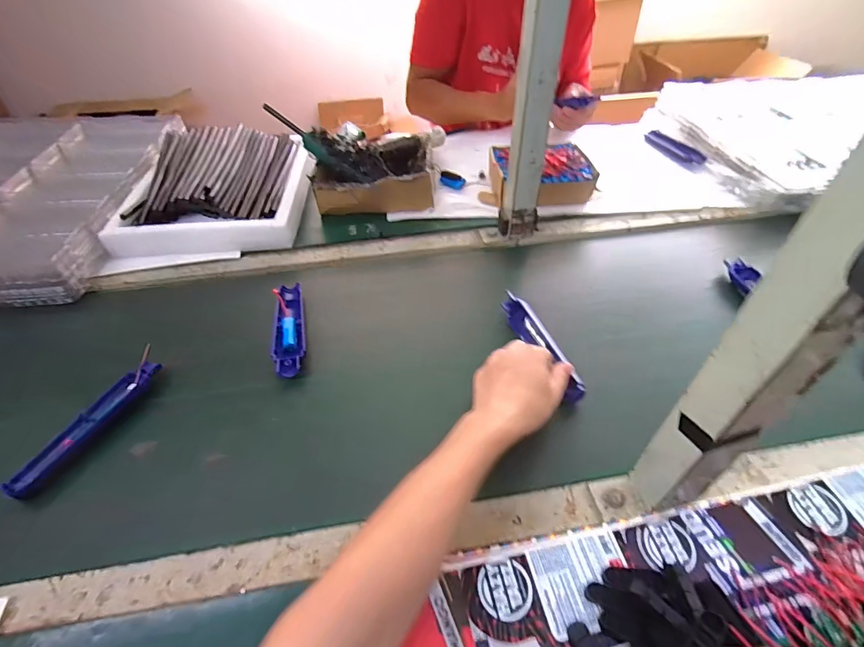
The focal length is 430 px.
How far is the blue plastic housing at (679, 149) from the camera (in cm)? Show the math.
Opposite edges: (644, 134), (703, 163)
True span: about 14.0 cm
Span in pixels = sqrt((703 - 644)^2 + (163 - 134)^2) = 66 px
Distance from the camera = focal length * true span / span in pixels = 430 * 14.0 / 66 = 91.2 cm
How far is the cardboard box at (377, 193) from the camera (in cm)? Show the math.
Opposite edges: (309, 178), (437, 178)
True span: about 23.7 cm
Span in pixels = 437 - 309 = 128 px
Distance from the camera = focal length * true span / span in pixels = 430 * 23.7 / 128 = 79.6 cm
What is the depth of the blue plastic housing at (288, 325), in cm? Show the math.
Opposite edges: (288, 286), (288, 378)
True span: about 12.0 cm
Span in pixels = 378 - 286 = 92 px
Distance from the camera = focal length * true span / span in pixels = 430 * 12.0 / 92 = 56.1 cm
